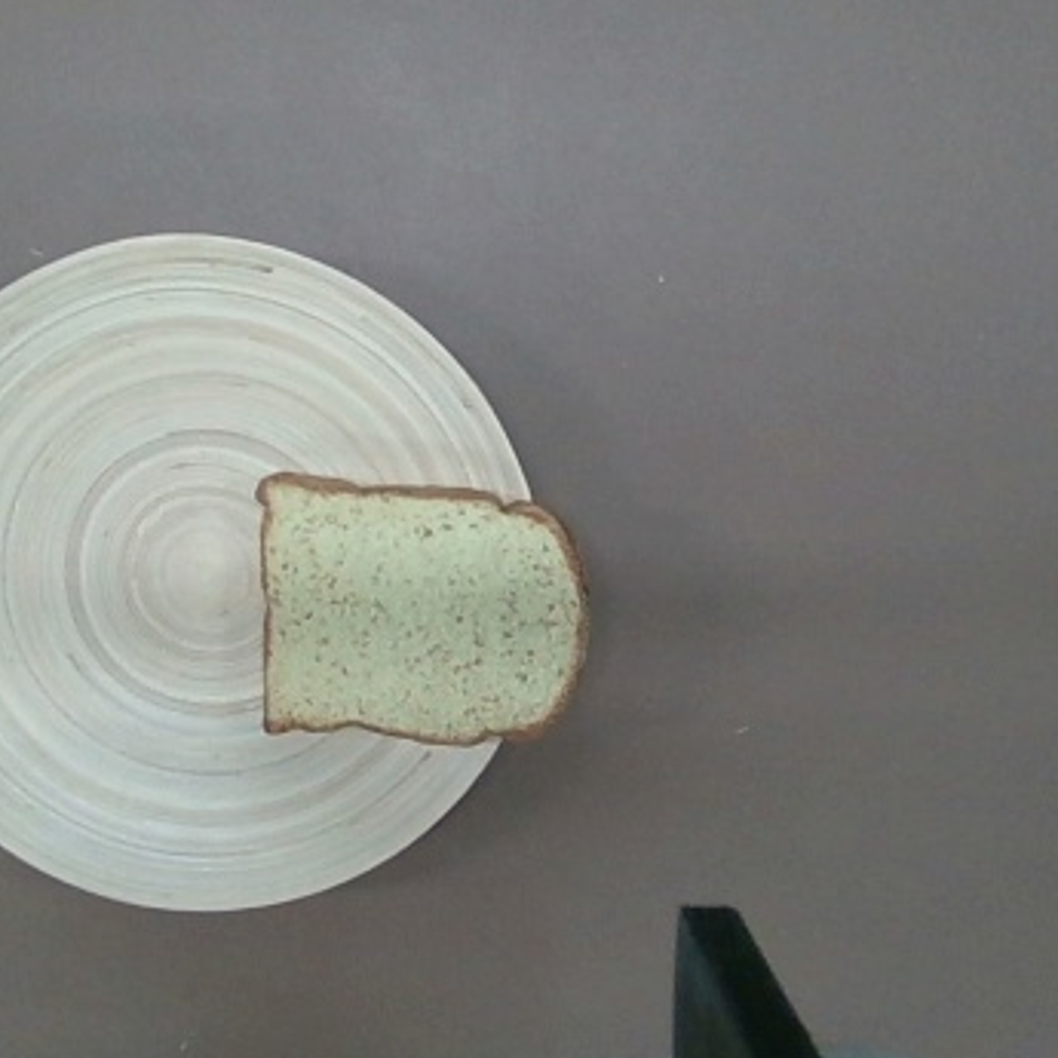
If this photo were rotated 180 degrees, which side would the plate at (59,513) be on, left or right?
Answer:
Right
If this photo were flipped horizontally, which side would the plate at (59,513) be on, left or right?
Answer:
Right
